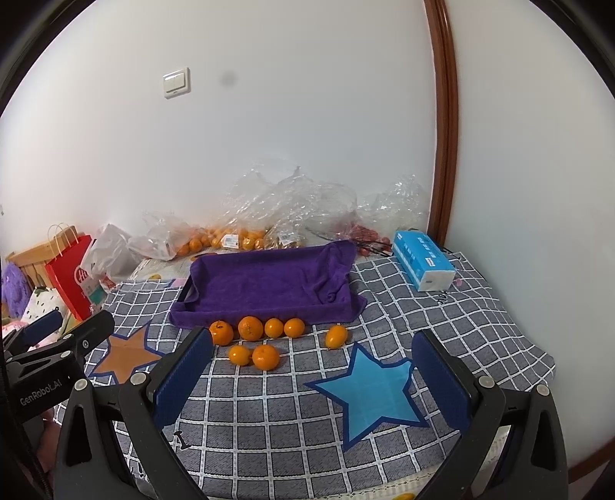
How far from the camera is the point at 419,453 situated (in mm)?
199

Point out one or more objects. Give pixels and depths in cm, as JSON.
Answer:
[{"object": "purple towel", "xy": [270, 284], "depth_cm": 49.9}, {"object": "oranges", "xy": [250, 327], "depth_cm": 36.2}]

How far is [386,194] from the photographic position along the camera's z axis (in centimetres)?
65.6

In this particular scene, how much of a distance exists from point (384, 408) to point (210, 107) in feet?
2.578

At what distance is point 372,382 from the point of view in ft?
0.976

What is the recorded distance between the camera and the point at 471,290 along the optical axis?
451mm

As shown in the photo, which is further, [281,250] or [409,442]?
[281,250]

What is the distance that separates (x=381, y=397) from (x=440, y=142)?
705mm

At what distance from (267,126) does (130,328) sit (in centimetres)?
60.7

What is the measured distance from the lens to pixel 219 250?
2.113ft

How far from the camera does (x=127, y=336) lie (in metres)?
0.355

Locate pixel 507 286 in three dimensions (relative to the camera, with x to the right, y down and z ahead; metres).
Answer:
(0.477, 0.059, 0.431)

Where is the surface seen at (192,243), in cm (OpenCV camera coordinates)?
(-35.1, -5.5, 63.1)

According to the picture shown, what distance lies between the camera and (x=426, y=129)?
591mm

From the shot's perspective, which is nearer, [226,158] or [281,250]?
[281,250]

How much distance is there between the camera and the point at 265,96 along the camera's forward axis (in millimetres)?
525

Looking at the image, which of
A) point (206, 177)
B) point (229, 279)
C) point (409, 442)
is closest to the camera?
point (409, 442)

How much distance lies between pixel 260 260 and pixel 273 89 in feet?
1.550
